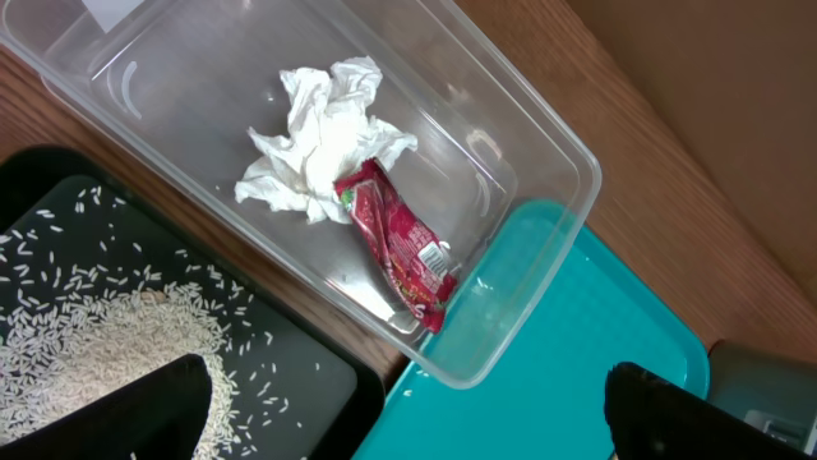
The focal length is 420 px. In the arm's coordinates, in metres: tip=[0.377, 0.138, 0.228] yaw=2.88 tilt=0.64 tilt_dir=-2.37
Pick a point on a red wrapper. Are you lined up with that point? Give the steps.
Red wrapper: pixel (404, 244)
Spot straight below the gripper: (296, 299)
Offset right in the image ≈ 0.073 m
Offset up in the image ≈ 0.042 m
Image right, in the arm's axes = (cos(yaw), sin(yaw)) = (cos(2.88), sin(2.88)) = (-0.966, 0.259)
Image up, in the arm's axes = (-sin(yaw), cos(yaw)) = (-0.259, -0.966)
Move = offset right × image right + offset up × image up = 0.073 × (-0.966, 0.259) + 0.042 × (-0.259, -0.966) = (-0.081, -0.022) m
New position = tip + move = (0.377, 0.138) + (-0.081, -0.022) = (0.296, 0.116) m
Distance to move = √((-0.081)² + (-0.022)²) = 0.084 m
Lined up (within 0.02 m)? 0.084 ≥ 0.02, so no
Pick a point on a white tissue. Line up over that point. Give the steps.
White tissue: pixel (336, 139)
Spot straight below the gripper: (296, 299)
Offset right in the image ≈ 0.016 m
Offset up in the image ≈ 0.109 m
Image right, in the arm's axes = (cos(yaw), sin(yaw)) = (cos(2.88), sin(2.88)) = (-0.966, 0.259)
Image up, in the arm's axes = (-sin(yaw), cos(yaw)) = (-0.259, -0.966)
Move = offset right × image right + offset up × image up = 0.016 × (-0.966, 0.259) + 0.109 × (-0.259, -0.966) = (-0.044, -0.101) m
New position = tip + move = (0.377, 0.138) + (-0.044, -0.101) = (0.333, 0.037) m
Distance to move = √((-0.044)² + (-0.101)²) = 0.110 m
Already lined up (within 0.02 m)? 0.110 ≥ 0.02, so no
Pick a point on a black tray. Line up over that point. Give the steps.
Black tray: pixel (46, 173)
Spot straight below the gripper: (296, 299)
Offset right in the image ≈ -0.158 m
Offset up in the image ≈ 0.082 m
Image right, in the arm's axes = (cos(yaw), sin(yaw)) = (cos(2.88), sin(2.88)) = (-0.966, 0.259)
Image up, in the arm's axes = (-sin(yaw), cos(yaw)) = (-0.259, -0.966)
Move = offset right × image right + offset up × image up = -0.158 × (-0.966, 0.259) + 0.082 × (-0.259, -0.966) = (0.131, -0.120) m
New position = tip + move = (0.377, 0.138) + (0.131, -0.120) = (0.508, 0.018) m
Distance to move = √(0.131² + (-0.120)²) = 0.178 m
Already lined up (within 0.02 m)? 0.178 ≥ 0.02, so no
